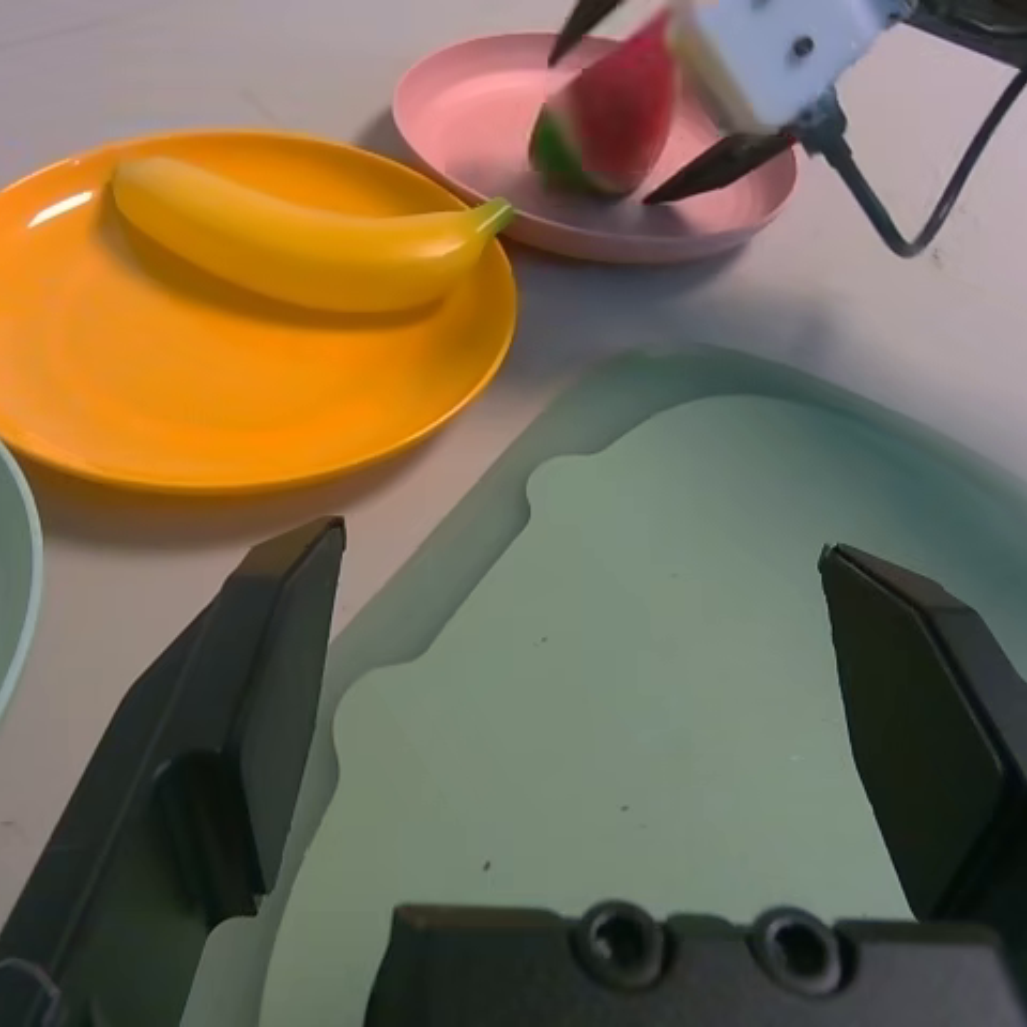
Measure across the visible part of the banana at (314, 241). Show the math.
Physical size ≈ 13.4 cm
Edge pixels: (126, 218), (475, 262)
Size in pixels = √((475 - 126)² + (262 - 218)²) = 352 px
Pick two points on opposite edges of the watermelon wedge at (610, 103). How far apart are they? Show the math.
Physical size ≈ 4.8 cm
Edge pixels: (583, 71), (657, 159)
Size in pixels = √((657 - 583)² + (159 - 71)²) = 115 px
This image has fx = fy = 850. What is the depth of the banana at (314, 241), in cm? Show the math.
Distance = focal length × physical size / size in pixels = 850 × 13.4 / 352 = 32.4 cm
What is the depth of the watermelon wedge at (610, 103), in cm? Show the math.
Distance = focal length × physical size / size in pixels = 850 × 4.8 / 115 = 35.5 cm
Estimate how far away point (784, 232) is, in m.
0.40
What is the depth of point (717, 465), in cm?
29.5
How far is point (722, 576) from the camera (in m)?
0.26
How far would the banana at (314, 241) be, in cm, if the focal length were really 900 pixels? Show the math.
Distance = focal length × physical size / size in pixels = 900 × 13.4 / 352 = 34.3 cm
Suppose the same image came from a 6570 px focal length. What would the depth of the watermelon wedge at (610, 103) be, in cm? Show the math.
Distance = focal length × physical size / size in pixels = 6570 × 4.8 / 115 = 274.2 cm
